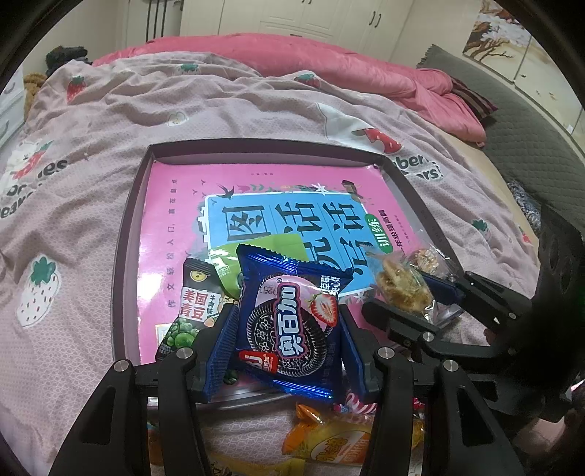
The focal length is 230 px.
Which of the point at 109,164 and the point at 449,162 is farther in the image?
the point at 449,162

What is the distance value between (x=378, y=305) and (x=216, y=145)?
21.2 cm

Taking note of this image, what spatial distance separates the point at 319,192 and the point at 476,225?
29.3 cm

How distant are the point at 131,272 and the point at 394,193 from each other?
0.983ft

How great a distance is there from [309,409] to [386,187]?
27.0 cm

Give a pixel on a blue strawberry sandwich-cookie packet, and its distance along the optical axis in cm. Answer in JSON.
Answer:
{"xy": [293, 322], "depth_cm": 10.2}

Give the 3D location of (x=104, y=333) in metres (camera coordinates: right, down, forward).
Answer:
(-0.126, 0.057, 0.110)

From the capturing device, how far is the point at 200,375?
68 millimetres

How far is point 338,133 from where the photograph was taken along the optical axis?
323 mm

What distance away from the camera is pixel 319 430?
0.296ft

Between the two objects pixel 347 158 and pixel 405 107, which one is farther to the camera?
pixel 405 107

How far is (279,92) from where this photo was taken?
34.5 centimetres

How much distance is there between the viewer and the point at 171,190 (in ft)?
0.617

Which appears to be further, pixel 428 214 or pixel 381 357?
pixel 428 214

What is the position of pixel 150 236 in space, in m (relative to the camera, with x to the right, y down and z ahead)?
(-0.110, -0.011, 0.158)

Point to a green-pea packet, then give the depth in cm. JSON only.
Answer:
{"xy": [190, 308], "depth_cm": 12.3}

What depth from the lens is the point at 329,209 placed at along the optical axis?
8.89 inches

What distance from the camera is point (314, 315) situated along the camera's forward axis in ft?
0.337

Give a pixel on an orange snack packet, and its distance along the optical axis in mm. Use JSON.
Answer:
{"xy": [329, 439], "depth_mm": 87}

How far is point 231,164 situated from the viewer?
0.747 ft

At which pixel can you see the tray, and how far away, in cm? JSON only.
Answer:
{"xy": [124, 256], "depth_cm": 12.5}

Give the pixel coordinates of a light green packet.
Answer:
(229, 262)

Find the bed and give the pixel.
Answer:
[91,154]
